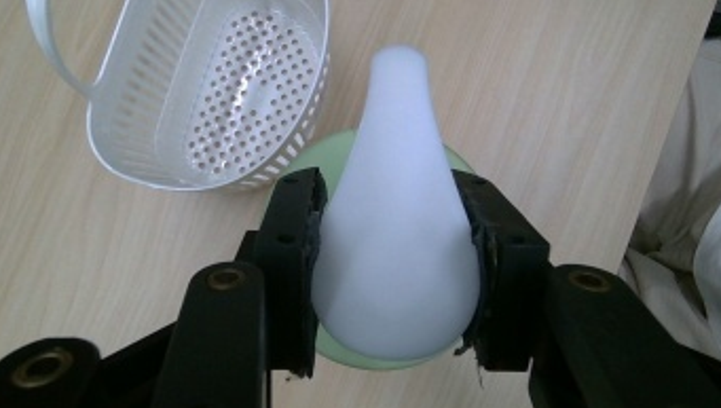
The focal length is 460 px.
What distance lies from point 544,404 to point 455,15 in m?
0.313

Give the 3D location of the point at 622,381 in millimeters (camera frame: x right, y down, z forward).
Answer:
(30, 20, 54)

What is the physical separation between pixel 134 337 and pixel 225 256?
3.47 inches

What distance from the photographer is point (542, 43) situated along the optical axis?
13.09 inches

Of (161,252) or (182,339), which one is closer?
(182,339)

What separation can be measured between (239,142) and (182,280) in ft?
0.355

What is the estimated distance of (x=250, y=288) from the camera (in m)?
0.069

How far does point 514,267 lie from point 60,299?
0.360 m

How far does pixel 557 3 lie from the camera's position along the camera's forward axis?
33.4 centimetres

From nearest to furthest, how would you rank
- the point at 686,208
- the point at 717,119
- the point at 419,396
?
the point at 419,396 → the point at 717,119 → the point at 686,208

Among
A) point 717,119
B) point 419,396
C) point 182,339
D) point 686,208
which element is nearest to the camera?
point 182,339

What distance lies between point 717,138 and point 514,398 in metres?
0.263

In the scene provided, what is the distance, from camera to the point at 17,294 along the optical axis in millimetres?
332

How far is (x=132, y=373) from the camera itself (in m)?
0.065

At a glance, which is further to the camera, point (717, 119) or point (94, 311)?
point (717, 119)

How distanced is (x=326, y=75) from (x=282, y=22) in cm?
9.2

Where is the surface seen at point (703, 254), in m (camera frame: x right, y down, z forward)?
(0.259, 0.038, 0.358)

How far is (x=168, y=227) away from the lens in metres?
0.332

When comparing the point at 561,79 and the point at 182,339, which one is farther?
the point at 561,79

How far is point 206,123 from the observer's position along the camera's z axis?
33.3cm

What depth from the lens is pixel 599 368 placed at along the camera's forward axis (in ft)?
0.184

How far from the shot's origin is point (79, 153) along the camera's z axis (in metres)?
0.336

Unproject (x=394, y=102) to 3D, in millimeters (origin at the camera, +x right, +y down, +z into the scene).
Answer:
(8, -25, 113)
